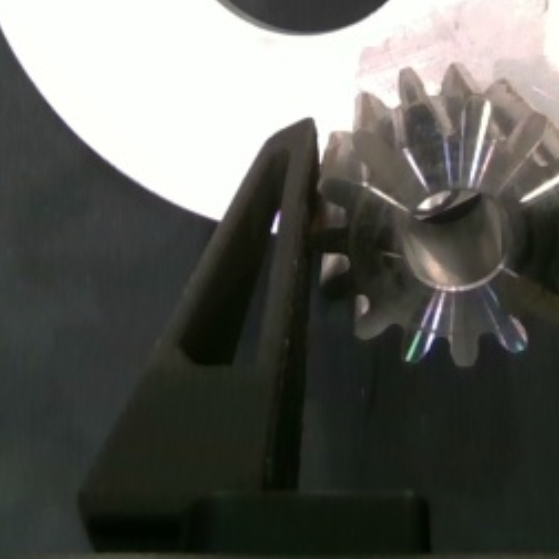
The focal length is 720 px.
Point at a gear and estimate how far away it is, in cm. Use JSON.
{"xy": [455, 167], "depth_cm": 10.3}
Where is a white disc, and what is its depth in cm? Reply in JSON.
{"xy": [165, 76], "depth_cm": 14.7}
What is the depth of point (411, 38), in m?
0.14
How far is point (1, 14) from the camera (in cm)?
14.8
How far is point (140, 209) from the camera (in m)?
0.16
